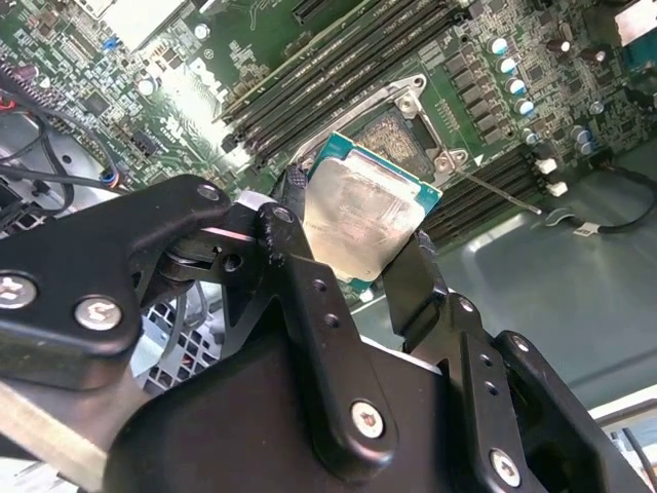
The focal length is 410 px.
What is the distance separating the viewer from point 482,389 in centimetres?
8.2

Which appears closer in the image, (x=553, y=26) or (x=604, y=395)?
(x=604, y=395)

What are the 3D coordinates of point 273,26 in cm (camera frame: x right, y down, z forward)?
(-2.9, -11.8, 21.9)

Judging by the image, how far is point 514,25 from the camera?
22.0 cm

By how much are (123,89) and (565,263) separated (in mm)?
279

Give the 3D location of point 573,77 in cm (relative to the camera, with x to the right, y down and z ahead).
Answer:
(14.5, -9.8, 23.6)

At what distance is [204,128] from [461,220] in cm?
18.1

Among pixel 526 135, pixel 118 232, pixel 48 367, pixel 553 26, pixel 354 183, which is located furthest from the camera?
pixel 526 135

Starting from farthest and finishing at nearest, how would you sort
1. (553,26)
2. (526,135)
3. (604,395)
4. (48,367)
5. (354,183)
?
(526,135) → (553,26) → (604,395) → (354,183) → (48,367)

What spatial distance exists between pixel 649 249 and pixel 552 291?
51mm

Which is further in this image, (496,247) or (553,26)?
(496,247)

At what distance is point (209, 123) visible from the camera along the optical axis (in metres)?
0.248

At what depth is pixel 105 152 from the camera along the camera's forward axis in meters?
0.249

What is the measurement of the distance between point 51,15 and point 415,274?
9.12 inches

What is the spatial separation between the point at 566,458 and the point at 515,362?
2.4 cm

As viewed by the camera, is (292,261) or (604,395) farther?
(604,395)

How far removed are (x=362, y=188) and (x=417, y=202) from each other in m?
0.020

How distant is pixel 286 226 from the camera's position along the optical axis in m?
0.109

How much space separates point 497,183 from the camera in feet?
0.886

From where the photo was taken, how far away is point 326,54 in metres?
0.226

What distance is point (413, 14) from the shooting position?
215 mm

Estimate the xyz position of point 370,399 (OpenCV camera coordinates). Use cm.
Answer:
(0.7, 2.5, 6.5)

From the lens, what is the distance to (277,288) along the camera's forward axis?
8.8cm
